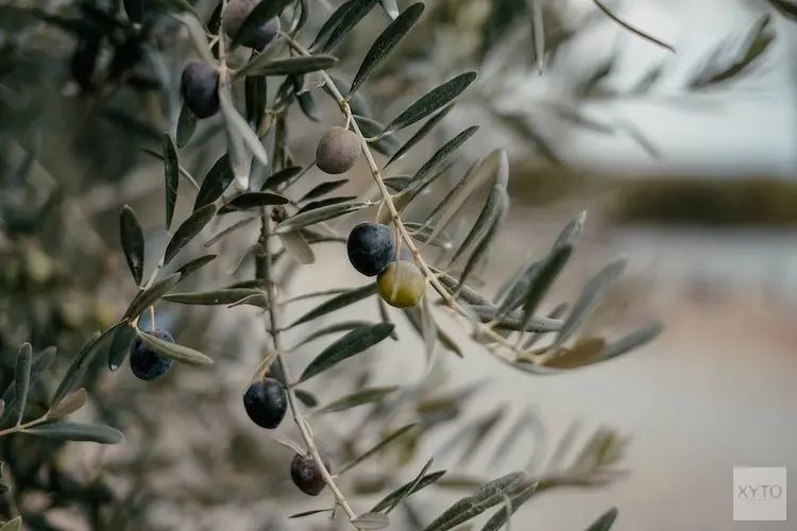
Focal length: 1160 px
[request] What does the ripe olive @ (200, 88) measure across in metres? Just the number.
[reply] 0.013
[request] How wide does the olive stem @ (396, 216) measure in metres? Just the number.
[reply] 0.003
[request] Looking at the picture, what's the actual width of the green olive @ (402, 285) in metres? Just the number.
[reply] 0.018
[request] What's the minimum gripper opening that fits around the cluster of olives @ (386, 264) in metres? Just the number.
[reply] 0.018
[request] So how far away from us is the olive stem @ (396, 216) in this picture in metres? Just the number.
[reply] 0.447
